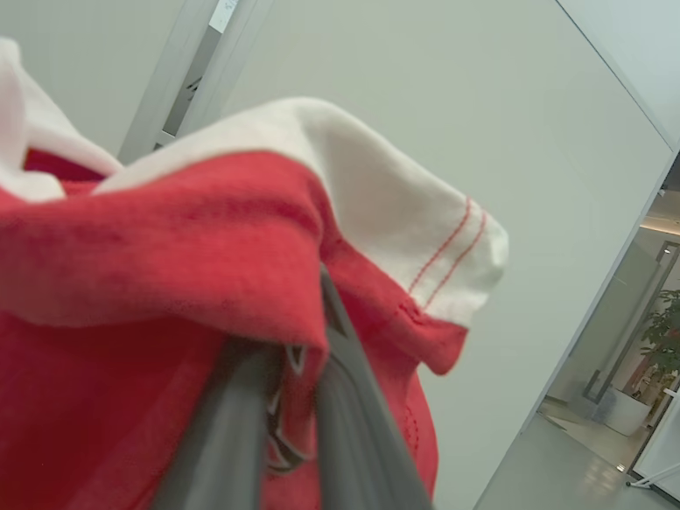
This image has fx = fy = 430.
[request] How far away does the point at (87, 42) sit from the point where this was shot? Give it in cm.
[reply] 42.4 centimetres
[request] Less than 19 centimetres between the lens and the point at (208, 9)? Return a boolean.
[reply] false
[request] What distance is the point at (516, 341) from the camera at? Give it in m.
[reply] 0.923 metres
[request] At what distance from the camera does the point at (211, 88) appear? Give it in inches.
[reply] 19.6 inches
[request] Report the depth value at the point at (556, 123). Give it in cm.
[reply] 79.7 centimetres
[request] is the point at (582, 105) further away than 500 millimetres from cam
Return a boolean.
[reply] true
